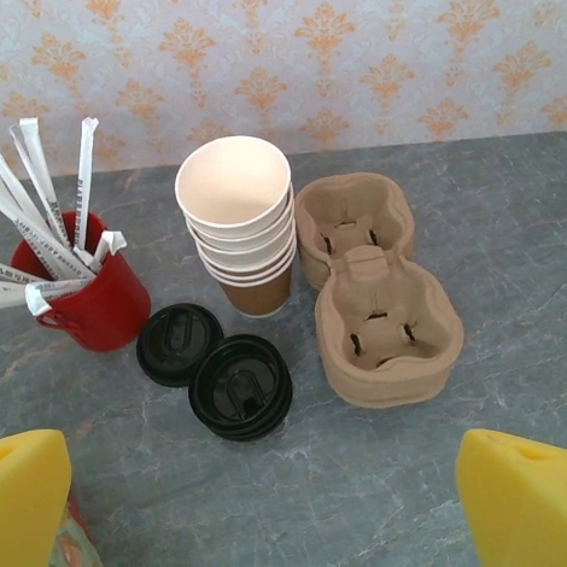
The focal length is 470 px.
1. will need to grip the brown cup carrier at <391, 334>, how wide is it
9.7 centimeters
2. camera to the black lid at <181, 332> distance pls
47.8 centimeters
